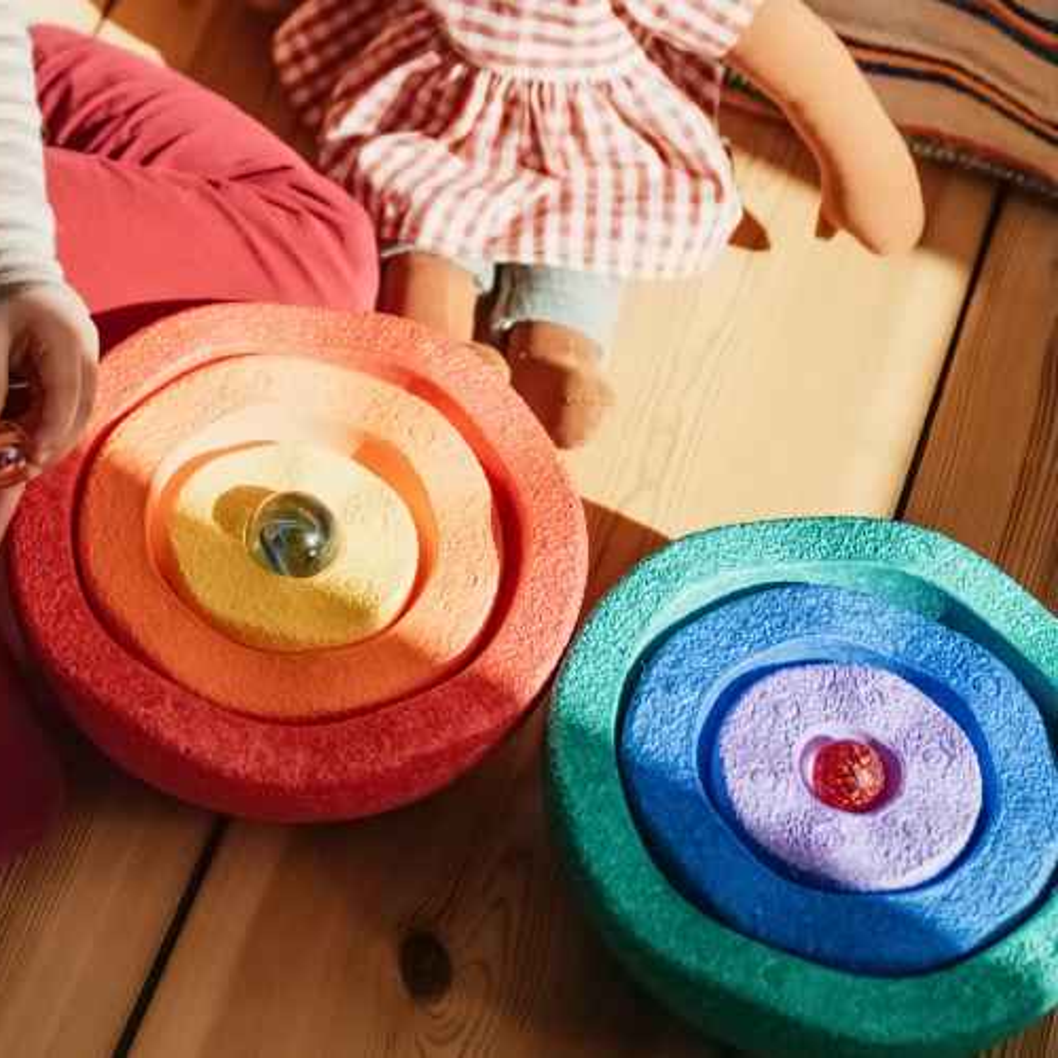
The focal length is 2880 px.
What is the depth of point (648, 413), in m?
1.552
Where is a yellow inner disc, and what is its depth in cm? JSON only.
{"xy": [276, 595], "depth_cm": 136.6}
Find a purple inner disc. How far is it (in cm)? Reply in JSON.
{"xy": [836, 834], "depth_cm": 131.7}
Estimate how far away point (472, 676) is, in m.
1.341
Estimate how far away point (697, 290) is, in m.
1.589
